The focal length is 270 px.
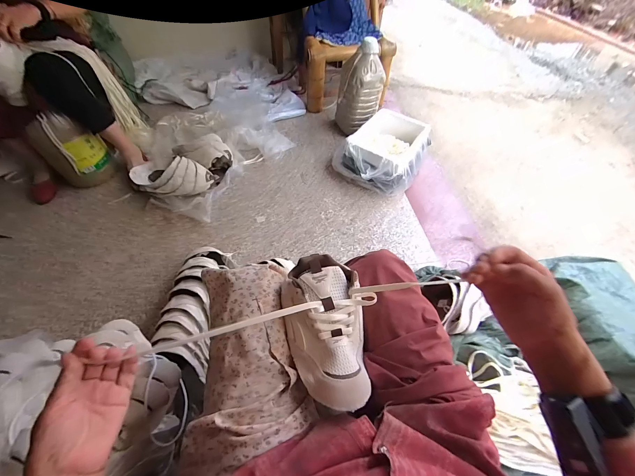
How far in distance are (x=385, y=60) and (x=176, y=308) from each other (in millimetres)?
1525

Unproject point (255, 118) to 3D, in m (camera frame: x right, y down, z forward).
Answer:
(-0.321, -0.623, 1.423)

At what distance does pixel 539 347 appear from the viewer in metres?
0.301

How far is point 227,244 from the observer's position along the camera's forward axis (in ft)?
3.215

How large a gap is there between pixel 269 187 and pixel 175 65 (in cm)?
132.9

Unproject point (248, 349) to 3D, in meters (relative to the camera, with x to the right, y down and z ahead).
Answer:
(-0.092, 0.148, 0.364)

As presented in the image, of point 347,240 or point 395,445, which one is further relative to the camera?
point 347,240

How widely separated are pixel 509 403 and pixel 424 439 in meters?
0.444

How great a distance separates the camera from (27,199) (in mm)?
1043

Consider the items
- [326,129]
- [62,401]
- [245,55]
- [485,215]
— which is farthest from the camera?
[245,55]

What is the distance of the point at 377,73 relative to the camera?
1.226 metres

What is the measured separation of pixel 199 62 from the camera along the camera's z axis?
183.9 cm

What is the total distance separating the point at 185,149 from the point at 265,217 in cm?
44.4

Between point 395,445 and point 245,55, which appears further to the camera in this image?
point 245,55

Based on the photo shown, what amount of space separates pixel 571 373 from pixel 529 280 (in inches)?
3.95

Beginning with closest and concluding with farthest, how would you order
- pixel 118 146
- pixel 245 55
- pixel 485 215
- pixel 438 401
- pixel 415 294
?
pixel 438 401 → pixel 415 294 → pixel 118 146 → pixel 485 215 → pixel 245 55

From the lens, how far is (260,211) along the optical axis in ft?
3.581

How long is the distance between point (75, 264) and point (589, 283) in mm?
1565

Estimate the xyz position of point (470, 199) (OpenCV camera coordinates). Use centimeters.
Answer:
(70.2, -17.6, 125.4)

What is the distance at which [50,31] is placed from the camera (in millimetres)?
895

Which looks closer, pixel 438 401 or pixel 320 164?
pixel 438 401

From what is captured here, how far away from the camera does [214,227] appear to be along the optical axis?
1002mm

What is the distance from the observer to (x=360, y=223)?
1076 millimetres
